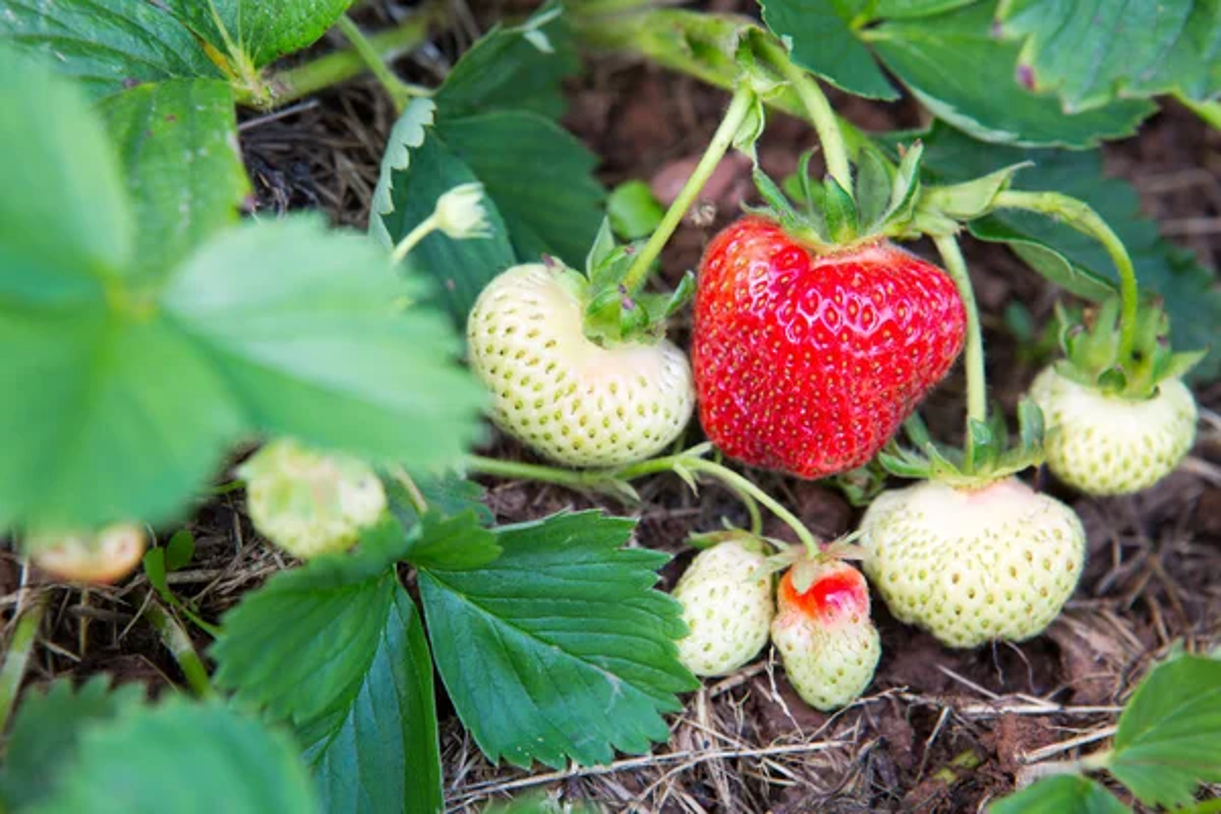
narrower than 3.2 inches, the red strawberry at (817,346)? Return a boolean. true
